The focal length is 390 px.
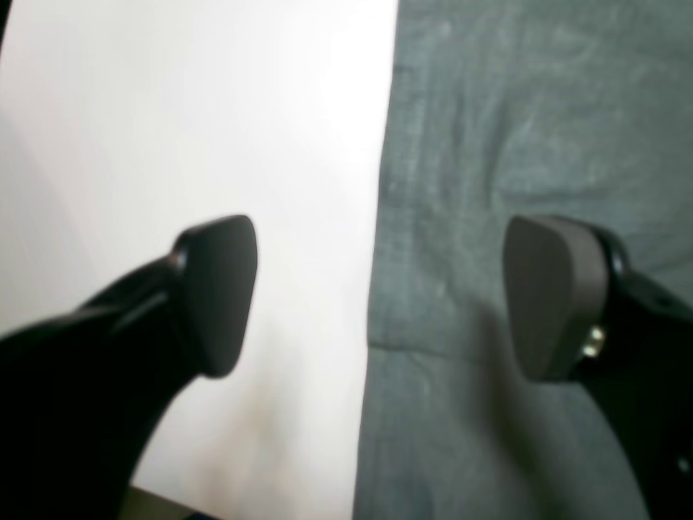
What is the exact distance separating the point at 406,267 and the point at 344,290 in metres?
0.030

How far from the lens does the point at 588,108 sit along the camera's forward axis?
0.141m

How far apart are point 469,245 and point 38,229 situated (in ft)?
0.793

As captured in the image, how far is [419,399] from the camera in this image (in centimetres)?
16.8

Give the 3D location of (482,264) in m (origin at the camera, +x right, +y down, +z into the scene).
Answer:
(0.056, 0.002, 0.156)

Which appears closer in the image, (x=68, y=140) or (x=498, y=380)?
(x=498, y=380)

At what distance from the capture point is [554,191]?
146 mm

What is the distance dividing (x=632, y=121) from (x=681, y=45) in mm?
30

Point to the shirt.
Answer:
[601, 109]

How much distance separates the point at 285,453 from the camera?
0.629 ft

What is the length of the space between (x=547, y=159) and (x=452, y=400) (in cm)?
10.6

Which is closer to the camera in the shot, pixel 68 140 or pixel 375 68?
pixel 375 68

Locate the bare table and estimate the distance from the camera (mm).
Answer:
[168,144], 209 mm

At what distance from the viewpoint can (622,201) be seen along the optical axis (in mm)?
138

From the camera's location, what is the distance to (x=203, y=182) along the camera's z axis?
0.202 metres

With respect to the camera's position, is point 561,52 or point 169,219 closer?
point 561,52

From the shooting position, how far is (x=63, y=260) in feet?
0.771

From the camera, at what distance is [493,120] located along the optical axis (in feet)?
0.503

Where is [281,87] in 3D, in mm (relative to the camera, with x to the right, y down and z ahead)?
(-29, -80, 186)
